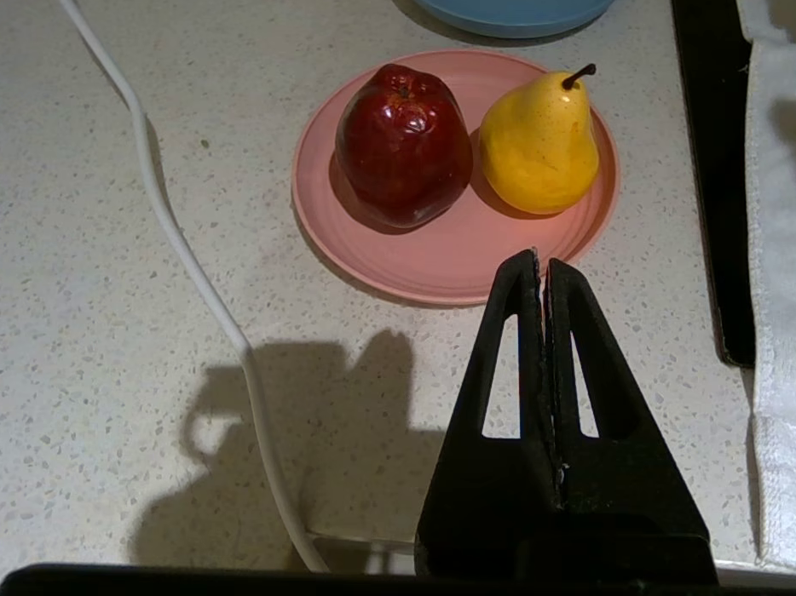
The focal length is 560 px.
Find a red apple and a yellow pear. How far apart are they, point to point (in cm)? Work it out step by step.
Red apple: at (401, 134), depth ≈ 27.2 cm
Yellow pear: at (538, 147), depth ≈ 29.3 cm
Difference in the image plane ≈ 6.9 cm
Depth difference = 29.3 - 27.2 = 2.1 cm
Straight-line distance = √(difference in the image plane² + depth difference²) = √(6.9² + 2.1²) = 7.2 cm
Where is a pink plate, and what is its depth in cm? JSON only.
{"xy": [432, 265], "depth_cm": 32.4}
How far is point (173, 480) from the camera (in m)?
0.266
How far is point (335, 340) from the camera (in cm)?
30.4
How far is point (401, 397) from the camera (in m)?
0.291
